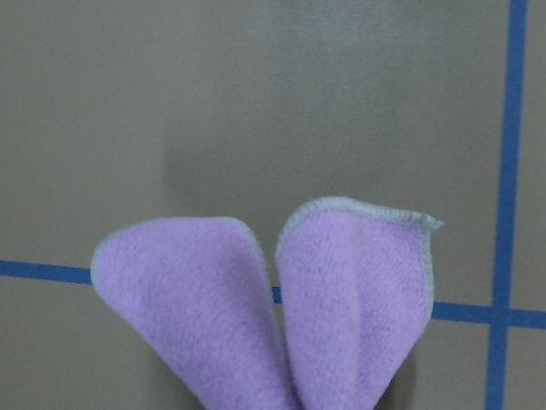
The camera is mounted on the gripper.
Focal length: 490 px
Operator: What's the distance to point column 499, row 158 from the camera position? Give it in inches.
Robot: 11.5
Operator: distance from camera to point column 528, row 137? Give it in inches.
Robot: 11.5
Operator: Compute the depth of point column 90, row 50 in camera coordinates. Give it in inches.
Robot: 12.8
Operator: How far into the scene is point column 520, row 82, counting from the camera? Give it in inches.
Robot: 11.6
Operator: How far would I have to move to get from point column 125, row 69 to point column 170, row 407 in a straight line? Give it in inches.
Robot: 8.5
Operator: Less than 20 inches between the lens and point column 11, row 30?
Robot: Yes.
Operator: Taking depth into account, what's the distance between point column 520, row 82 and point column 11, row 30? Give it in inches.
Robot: 13.0
